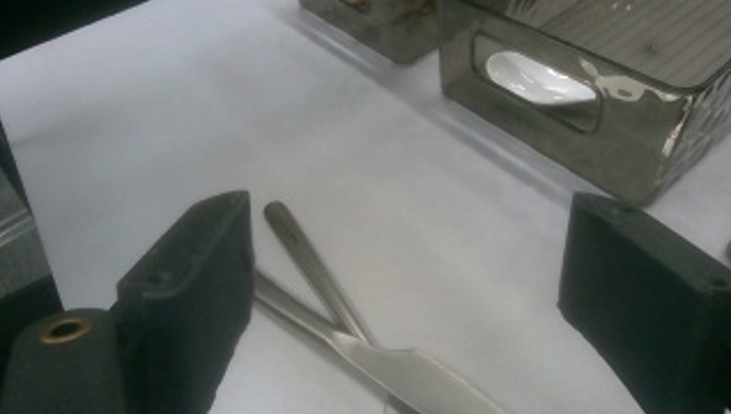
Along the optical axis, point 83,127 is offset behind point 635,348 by 287 mm.
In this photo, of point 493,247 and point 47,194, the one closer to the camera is point 493,247.
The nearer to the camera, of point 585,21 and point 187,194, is point 187,194.
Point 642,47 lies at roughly 338 mm from the camera.
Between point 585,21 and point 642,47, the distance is 47 mm.
